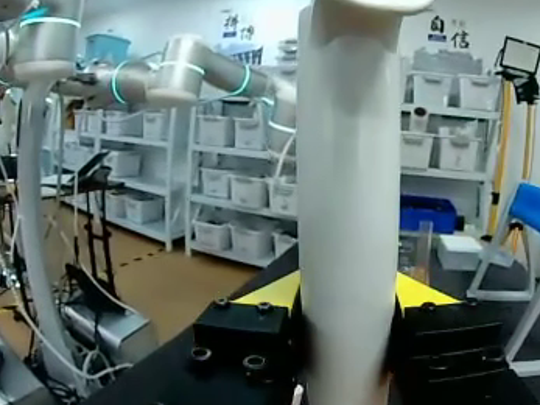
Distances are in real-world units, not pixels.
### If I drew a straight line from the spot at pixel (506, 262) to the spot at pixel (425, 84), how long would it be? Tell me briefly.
Looks like 1.58 m.

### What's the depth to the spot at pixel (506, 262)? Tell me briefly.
Somewhere near 0.72 m.

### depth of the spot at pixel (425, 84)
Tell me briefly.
Roughly 1.91 m from the viewpoint.

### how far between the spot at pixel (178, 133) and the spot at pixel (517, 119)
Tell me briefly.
They're about 2.99 m apart.

